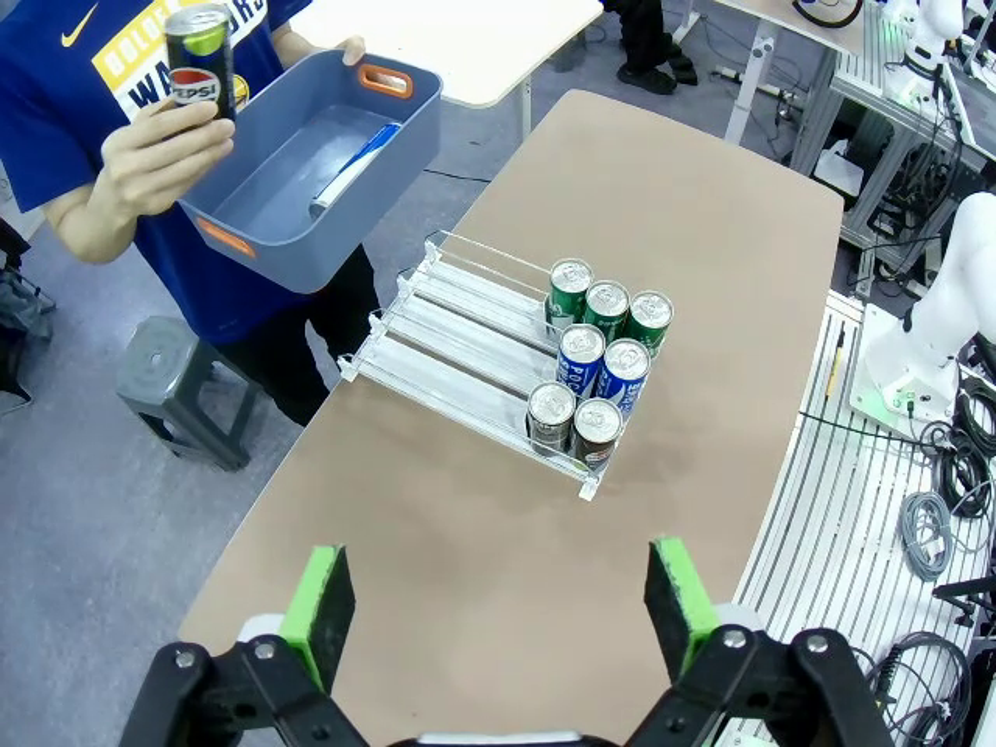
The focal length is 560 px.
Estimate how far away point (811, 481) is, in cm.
80.7
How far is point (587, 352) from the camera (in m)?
0.61
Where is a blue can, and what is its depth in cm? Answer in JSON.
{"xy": [624, 372], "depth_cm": 59.7}
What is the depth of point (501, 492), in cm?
68.9
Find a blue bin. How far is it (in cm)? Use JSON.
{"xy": [305, 125], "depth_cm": 62.3}
